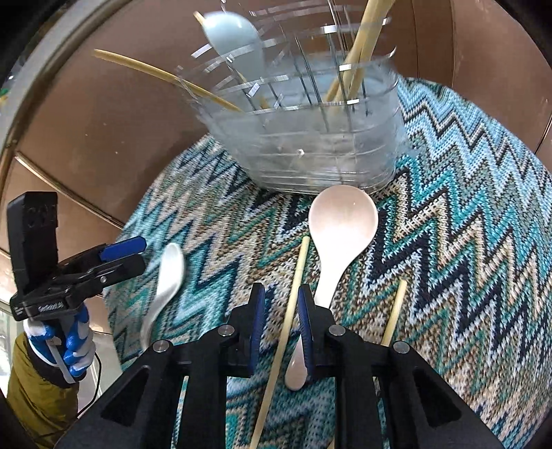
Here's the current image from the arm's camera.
* **depth at the point at 410,146:** 16.7 cm
* **depth reading for the point at 378,124:** 10.4 cm
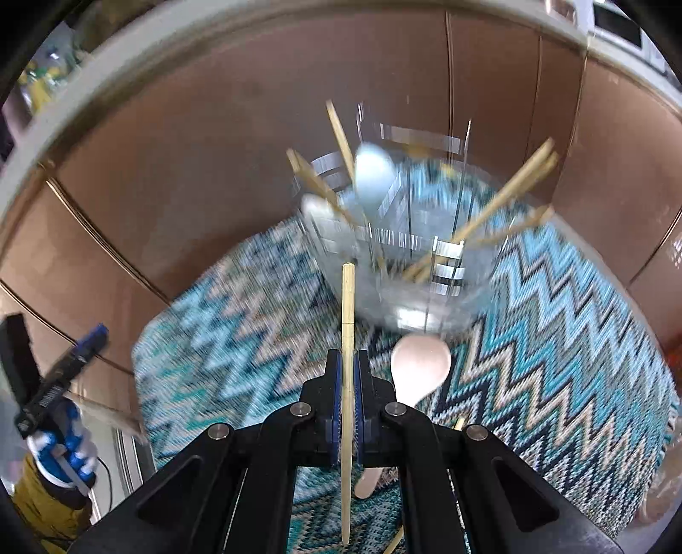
* **depth at the point at 299,103:** 25.0 cm
* **depth reading for the point at 352,108:** 28.2 cm
